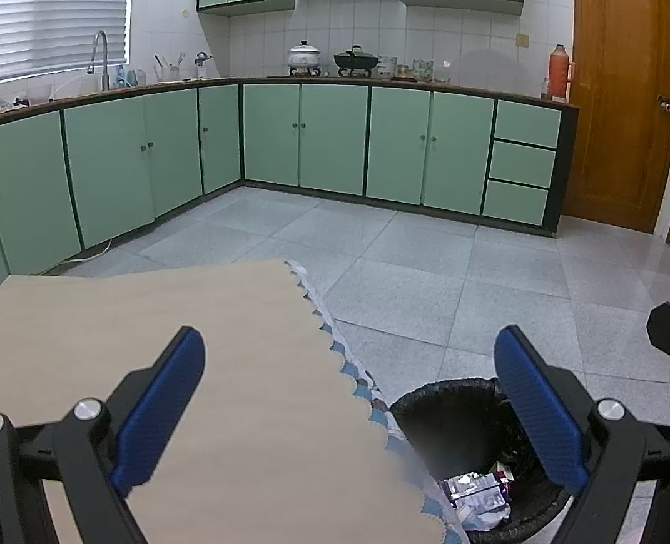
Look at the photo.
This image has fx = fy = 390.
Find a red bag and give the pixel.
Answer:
I'd need a view that shows the red bag, and this one doesn't.
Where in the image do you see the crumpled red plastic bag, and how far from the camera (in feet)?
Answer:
The camera can't see the crumpled red plastic bag from here.
For the beige table at <265, 423> and the point at <154, 179>, whose distance to the camera is larger?
Answer:
Comparing the point at <154, 179> and the beige table at <265, 423>, the more distant object is the point at <154, 179>.
Can you see the bin?
Answer:
yes
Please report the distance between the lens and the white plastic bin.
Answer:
This photo doesn't show any white plastic bin.
